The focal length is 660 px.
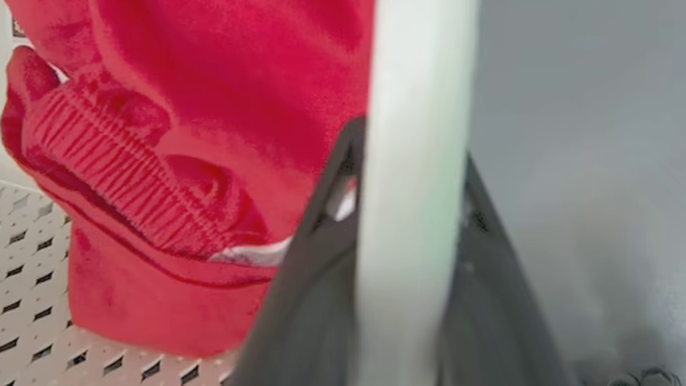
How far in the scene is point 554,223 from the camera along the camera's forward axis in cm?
44.1

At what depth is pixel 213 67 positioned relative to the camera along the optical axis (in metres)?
0.21

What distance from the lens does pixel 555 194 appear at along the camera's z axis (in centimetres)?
43.3

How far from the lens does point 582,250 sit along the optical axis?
17.33 inches

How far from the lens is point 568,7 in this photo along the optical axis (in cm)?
38.6

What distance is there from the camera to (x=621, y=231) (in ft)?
1.40

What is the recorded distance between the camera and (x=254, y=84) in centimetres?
20.8

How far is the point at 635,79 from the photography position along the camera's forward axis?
39.0 cm

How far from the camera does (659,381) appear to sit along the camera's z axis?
433 millimetres
